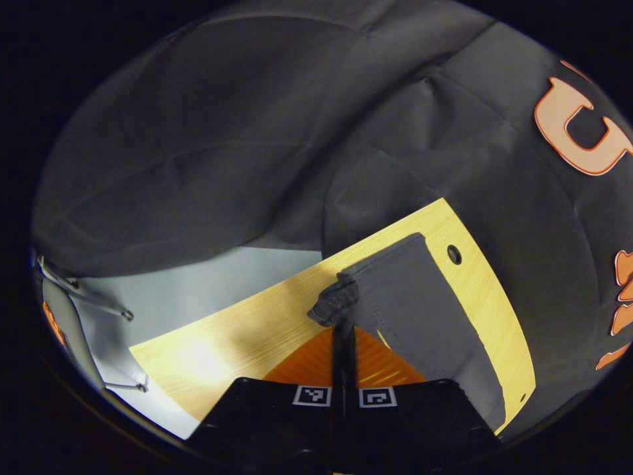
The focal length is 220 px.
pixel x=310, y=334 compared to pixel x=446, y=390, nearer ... pixel x=446, y=390
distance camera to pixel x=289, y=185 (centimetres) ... 67.2
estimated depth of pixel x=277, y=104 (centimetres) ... 37.7
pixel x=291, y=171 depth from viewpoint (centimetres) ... 61.4
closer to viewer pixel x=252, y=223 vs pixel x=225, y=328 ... pixel x=225, y=328
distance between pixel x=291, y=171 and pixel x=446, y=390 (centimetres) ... 65.1
